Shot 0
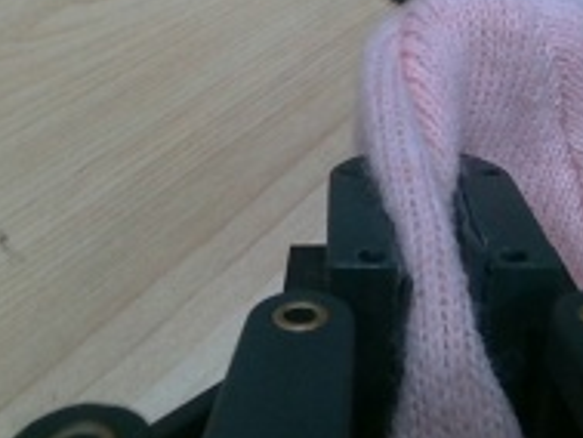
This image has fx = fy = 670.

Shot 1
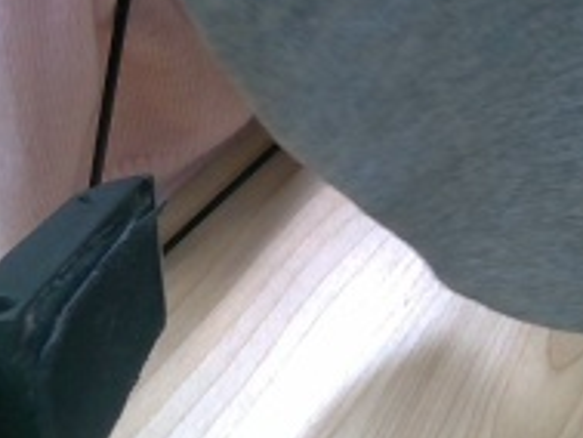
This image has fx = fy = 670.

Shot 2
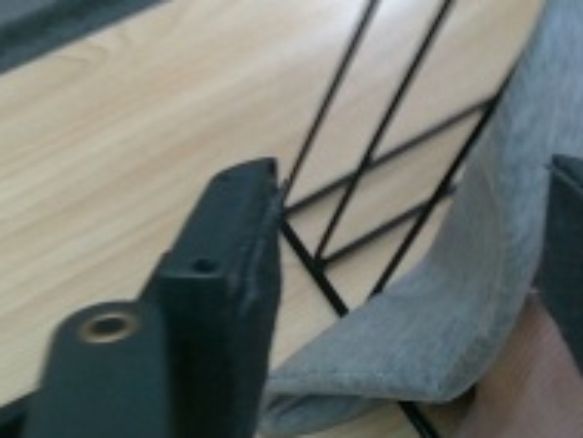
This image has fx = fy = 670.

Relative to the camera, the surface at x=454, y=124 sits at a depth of 12.4 in.
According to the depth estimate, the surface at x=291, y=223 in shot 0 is 7.6 in from the camera.
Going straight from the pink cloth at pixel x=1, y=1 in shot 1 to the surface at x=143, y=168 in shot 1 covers 3.7 in.
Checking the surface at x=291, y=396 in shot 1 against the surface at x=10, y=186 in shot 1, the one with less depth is the surface at x=10, y=186 in shot 1.
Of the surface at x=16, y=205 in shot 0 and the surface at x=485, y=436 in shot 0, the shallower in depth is the surface at x=485, y=436 in shot 0.
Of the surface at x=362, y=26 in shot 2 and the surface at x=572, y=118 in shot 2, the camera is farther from the surface at x=362, y=26 in shot 2.
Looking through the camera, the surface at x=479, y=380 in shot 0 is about 3.2 in away.
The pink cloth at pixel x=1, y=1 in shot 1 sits 6.0 in from the camera.
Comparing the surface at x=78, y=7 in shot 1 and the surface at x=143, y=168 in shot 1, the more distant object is the surface at x=143, y=168 in shot 1.
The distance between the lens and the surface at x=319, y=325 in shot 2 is 10.6 in.
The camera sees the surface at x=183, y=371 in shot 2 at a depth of 3.1 in.
